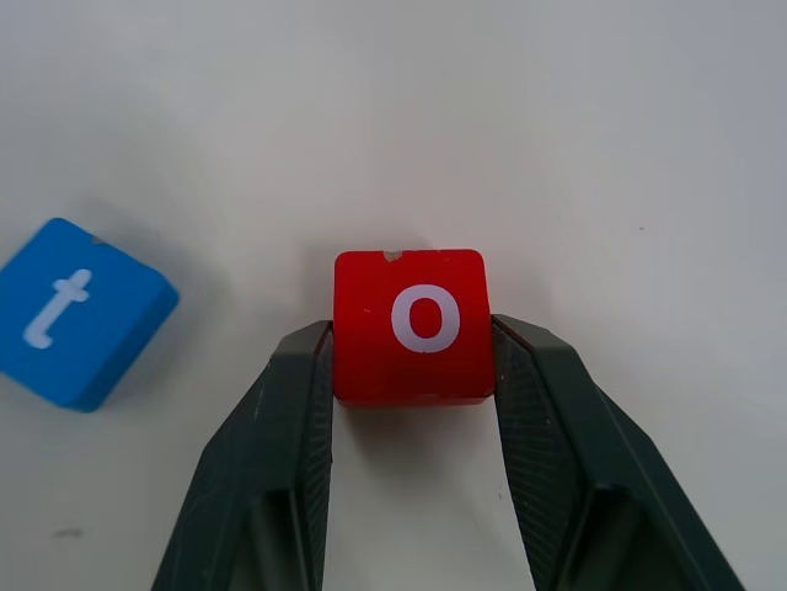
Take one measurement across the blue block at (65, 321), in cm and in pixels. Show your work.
Actual size ≈ 3.0 cm
Endpoints: (25, 386), (113, 247)
Size in the image = √((113 − 25)² + (386 − 247)²) = 165 px
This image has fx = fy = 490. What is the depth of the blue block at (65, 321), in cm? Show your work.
Distance = focal length × actual size ÷ size in the image = 490 × 3.0 ÷ 165 = 8.9 cm
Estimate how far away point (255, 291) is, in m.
0.114
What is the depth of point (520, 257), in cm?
12.0
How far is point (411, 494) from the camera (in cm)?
9.9
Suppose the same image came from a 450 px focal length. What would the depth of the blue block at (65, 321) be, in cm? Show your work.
Distance = focal length × actual size ÷ size in the image = 450 × 3.0 ÷ 165 = 8.2 cm
